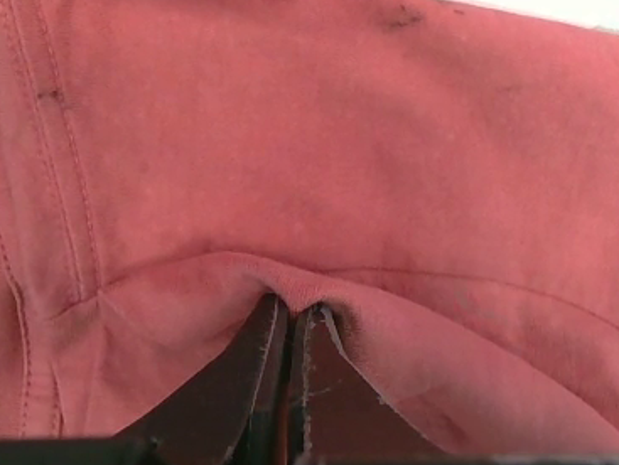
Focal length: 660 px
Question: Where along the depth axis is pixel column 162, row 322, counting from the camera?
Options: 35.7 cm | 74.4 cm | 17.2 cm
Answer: 17.2 cm

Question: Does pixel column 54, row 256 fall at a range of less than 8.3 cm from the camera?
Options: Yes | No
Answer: No

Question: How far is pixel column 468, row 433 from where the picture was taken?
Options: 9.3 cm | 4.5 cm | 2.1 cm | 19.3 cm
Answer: 19.3 cm

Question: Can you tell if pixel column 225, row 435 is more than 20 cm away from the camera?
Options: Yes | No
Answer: No

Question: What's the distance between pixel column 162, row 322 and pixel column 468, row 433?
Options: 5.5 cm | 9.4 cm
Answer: 9.4 cm

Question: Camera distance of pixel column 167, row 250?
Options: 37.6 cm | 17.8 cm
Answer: 17.8 cm

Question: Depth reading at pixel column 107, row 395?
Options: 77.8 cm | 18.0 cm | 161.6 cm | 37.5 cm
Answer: 18.0 cm

